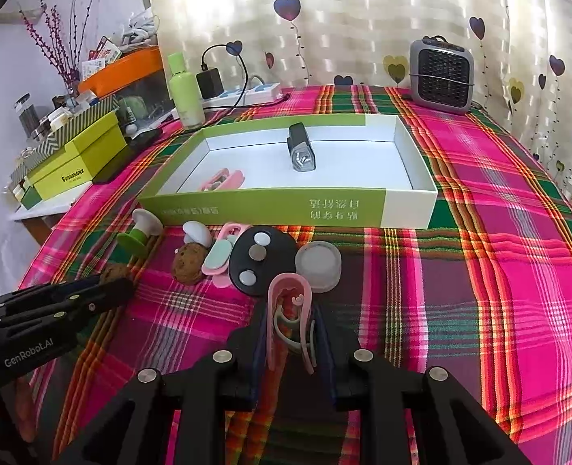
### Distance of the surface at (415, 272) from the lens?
14.3 cm.

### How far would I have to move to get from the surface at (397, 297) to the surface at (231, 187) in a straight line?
16.9 cm.

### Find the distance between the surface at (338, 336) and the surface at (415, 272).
8.4 cm.

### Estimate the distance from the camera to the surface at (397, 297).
13.4 cm.

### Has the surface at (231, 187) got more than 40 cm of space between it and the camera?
No.

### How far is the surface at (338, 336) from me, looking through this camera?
8.9 cm.

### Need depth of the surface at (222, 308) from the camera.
14.8 cm.

